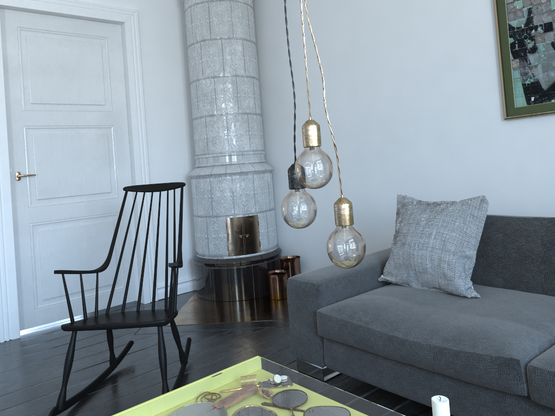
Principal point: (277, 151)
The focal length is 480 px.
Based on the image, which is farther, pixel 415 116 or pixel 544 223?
pixel 415 116

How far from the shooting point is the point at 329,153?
376 centimetres

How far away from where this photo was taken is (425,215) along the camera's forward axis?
96.8 inches

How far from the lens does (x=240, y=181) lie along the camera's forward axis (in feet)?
12.7

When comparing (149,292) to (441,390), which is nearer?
(441,390)

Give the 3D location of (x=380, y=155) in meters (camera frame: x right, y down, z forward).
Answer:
(0.73, 0.03, 3.39)

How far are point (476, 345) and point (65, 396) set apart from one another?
1.79m

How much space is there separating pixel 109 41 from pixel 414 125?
8.41ft

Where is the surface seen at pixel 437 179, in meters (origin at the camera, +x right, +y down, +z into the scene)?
(1.02, 0.18, 3.06)

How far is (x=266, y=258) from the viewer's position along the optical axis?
12.8 feet

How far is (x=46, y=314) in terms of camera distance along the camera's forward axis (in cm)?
352

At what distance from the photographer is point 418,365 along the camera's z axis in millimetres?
1854

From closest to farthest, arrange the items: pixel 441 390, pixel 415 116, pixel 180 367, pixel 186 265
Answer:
pixel 441 390 < pixel 180 367 < pixel 415 116 < pixel 186 265

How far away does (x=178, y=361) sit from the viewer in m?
2.70

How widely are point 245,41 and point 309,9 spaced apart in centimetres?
60

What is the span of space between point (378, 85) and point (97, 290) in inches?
87.5

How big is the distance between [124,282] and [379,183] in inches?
87.5

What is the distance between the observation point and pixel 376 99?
11.1 feet

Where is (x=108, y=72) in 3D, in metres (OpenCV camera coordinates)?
(-1.40, -0.65, 3.96)

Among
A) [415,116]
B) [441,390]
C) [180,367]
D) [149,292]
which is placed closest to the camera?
[441,390]

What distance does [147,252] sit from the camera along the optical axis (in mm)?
3985

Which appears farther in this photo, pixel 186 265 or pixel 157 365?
pixel 186 265

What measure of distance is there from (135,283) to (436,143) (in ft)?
8.68
